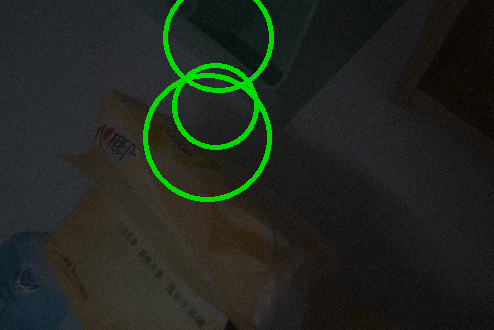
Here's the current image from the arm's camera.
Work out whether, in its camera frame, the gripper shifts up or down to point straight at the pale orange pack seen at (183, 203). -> up
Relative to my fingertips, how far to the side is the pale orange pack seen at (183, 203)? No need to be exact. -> left by 0.02 m
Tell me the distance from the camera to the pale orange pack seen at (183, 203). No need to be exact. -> 0.09 m
